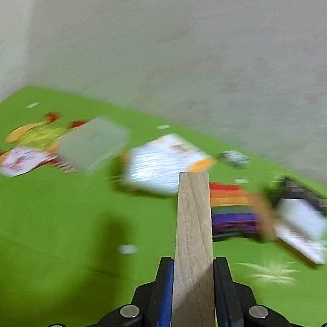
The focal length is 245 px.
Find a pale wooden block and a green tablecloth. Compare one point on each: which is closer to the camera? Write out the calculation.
Pale wooden block: at (193, 228), depth ≈ 12.8 cm
Green tablecloth: at (35, 244), depth ≈ 18.0 cm
Comparison: 12.8 < 18.0
Closer to the camera: pale wooden block
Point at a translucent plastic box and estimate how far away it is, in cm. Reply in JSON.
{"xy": [93, 142], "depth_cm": 25.8}
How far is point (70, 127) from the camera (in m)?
0.300
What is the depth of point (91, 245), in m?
0.203
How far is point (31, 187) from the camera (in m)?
0.215
